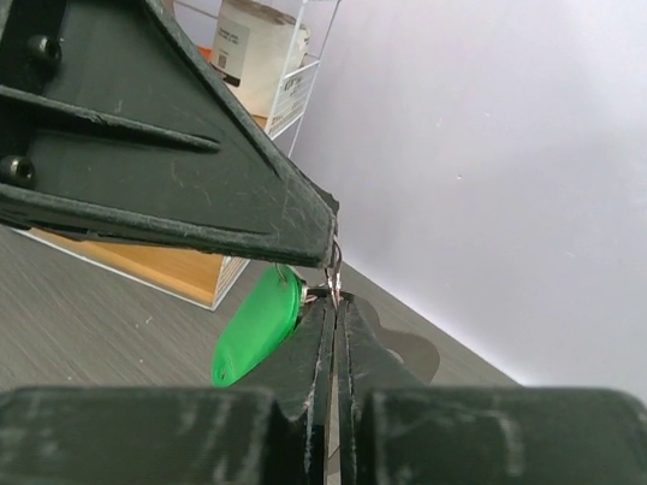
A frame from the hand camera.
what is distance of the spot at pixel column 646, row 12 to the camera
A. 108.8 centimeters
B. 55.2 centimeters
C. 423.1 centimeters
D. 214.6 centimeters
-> B
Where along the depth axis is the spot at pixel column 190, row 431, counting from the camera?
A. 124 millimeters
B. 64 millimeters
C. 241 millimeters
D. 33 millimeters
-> D
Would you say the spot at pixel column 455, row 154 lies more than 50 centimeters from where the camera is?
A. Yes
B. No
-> A
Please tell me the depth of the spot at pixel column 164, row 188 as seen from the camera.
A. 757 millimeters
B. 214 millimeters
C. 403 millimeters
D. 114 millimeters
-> D
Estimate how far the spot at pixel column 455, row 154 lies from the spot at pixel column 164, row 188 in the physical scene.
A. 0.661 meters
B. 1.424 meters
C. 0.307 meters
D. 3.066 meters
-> A
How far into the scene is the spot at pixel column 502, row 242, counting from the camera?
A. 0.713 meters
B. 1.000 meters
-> A
